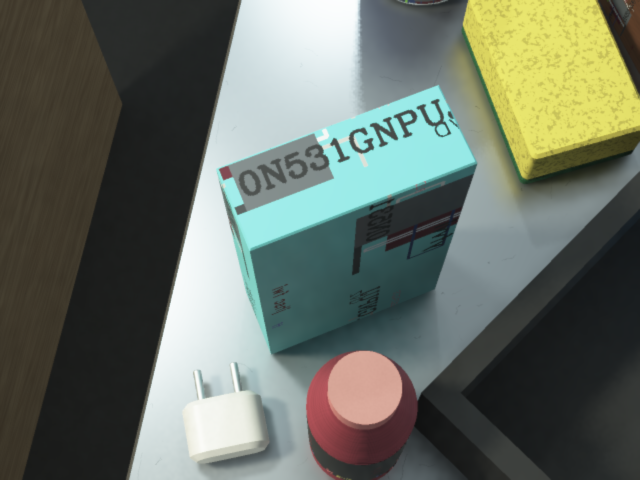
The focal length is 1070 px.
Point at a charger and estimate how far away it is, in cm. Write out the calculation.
Pixel: (224, 422)
Endpoints: (184, 419), (262, 404)
Apparent size = √((262 - 184)² + (419 - 404)²) = 79 px
Real size ≈ 3.9 cm
Depth = focal length × real size / apparent size = 1070 × 3.9 / 79 = 52.8 cm
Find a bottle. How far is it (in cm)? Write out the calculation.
Pixel: (360, 415)
Endpoints: (307, 415), (416, 415)
Apparent size = 416 - 307 = 109 px
Real size ≈ 4.7 cm
Depth = focal length × real size / apparent size = 1070 × 4.7 / 109 = 46.1 cm
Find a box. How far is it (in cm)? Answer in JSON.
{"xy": [348, 216], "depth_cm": 41.3}
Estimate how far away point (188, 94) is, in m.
1.558
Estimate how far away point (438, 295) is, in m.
0.577
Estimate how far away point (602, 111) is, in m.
0.570
